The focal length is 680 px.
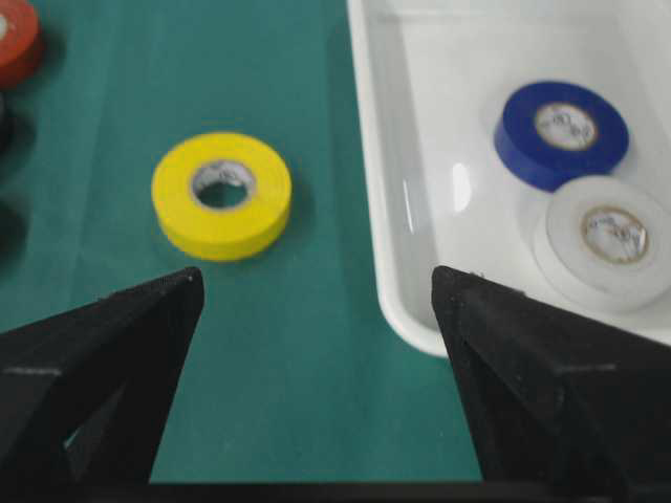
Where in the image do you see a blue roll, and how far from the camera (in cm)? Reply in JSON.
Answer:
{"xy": [562, 130], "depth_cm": 39.5}

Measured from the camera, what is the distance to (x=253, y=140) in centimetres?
37.6

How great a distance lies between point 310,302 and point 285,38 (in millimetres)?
195

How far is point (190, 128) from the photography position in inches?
15.65

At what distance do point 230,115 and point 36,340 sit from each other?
320 mm

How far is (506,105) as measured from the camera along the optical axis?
0.401m

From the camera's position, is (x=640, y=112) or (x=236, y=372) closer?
(x=236, y=372)

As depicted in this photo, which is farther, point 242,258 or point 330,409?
point 242,258

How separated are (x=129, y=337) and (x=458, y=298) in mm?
63

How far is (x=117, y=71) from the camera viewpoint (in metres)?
0.417

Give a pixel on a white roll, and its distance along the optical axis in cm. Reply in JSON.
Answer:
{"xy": [608, 240], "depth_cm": 35.9}

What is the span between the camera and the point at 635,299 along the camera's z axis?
34.1 cm

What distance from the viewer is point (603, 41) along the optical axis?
1.533ft

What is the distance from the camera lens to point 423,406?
31.9cm

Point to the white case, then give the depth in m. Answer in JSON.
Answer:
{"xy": [418, 210], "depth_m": 0.379}

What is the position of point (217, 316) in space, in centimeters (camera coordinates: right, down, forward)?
(-5.7, 2.7, 33.6)

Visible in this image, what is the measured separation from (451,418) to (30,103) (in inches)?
11.71

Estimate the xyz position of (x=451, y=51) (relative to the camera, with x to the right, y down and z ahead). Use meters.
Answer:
(0.078, -0.139, 0.449)

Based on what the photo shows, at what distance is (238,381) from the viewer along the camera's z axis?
12.57 inches

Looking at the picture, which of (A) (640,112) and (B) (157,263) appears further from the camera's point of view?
(A) (640,112)

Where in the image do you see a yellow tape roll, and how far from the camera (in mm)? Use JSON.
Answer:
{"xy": [220, 194], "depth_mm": 373}
